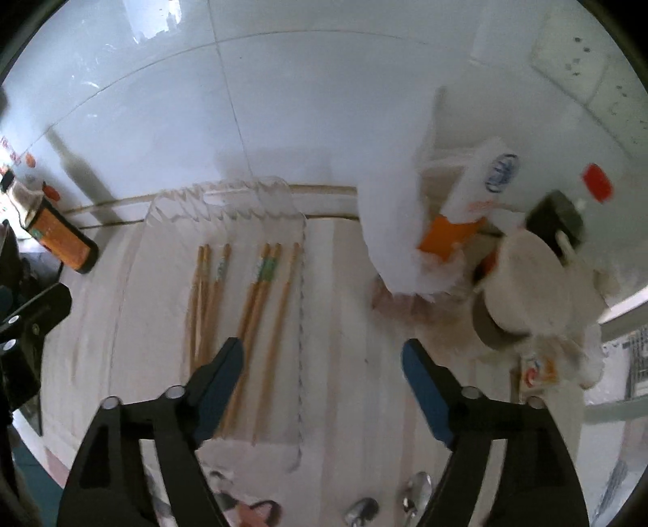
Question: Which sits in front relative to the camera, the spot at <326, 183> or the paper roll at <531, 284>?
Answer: The paper roll at <531, 284>

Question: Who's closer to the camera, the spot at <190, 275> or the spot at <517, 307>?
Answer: The spot at <517, 307>

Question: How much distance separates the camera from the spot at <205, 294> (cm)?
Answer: Roughly 28 centimeters

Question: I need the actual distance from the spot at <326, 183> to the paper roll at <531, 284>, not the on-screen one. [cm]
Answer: Roughly 24 centimeters

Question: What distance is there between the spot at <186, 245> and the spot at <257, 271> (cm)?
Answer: Roughly 12 centimeters

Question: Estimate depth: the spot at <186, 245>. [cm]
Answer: Roughly 31 centimeters

